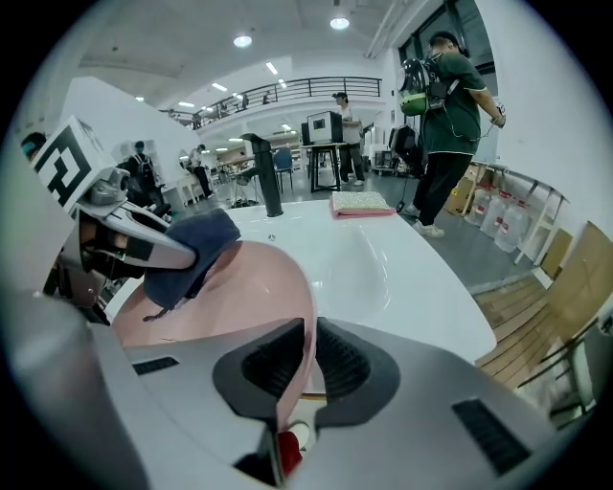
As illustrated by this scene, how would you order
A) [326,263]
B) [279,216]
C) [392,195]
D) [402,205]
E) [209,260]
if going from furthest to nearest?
[392,195] > [402,205] > [279,216] > [326,263] > [209,260]

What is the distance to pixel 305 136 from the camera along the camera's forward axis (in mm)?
2071

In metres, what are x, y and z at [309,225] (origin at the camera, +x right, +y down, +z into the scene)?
(0.000, -0.050, 0.314)

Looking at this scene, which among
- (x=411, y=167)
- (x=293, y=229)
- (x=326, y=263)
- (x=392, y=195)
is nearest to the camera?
(x=326, y=263)

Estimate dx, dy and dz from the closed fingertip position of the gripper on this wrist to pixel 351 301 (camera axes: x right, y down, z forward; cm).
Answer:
(5.6, 1.1, 5.6)

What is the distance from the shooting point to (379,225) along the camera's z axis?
281mm

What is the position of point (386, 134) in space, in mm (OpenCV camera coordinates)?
(2532, -3780, 3741)

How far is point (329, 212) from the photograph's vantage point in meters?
0.346

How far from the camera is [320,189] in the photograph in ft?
8.211

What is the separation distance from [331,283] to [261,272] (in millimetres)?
92

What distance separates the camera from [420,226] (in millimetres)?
1279

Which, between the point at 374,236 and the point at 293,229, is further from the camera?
the point at 293,229

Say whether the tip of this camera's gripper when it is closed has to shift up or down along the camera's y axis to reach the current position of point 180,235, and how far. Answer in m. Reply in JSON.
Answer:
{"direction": "up", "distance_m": 0.067}

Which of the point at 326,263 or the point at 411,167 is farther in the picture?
the point at 411,167

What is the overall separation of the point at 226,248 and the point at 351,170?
3.082 meters

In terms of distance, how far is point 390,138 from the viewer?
11.191ft

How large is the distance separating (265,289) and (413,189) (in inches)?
133.13

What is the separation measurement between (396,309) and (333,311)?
71 mm

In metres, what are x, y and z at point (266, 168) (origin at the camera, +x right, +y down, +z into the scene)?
(-0.099, -0.182, 0.301)

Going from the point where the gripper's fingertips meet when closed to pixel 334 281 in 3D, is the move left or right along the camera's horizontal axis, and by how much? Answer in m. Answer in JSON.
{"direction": "right", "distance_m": 0.040}

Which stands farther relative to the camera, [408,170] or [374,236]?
[408,170]

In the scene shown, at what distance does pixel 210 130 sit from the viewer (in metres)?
3.856

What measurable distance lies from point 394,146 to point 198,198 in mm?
5775

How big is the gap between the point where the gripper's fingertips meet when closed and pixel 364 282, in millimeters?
109

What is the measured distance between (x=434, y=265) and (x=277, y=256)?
220mm

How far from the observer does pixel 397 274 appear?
18.0 cm

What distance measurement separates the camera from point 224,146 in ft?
13.953
